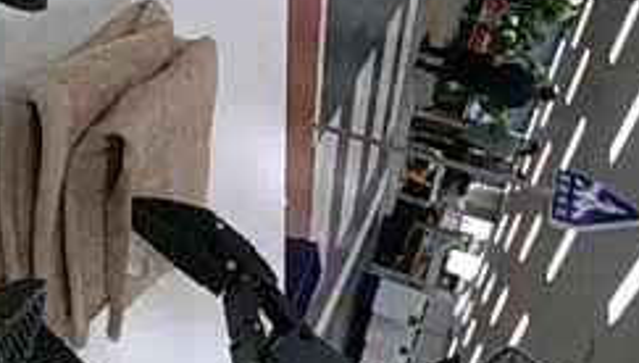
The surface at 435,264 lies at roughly 898 centimeters from the camera.
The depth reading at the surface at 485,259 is 892 centimeters.
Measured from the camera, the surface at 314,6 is 309 centimeters away.
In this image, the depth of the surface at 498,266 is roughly 883 centimeters.
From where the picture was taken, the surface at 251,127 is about 57 centimeters away.
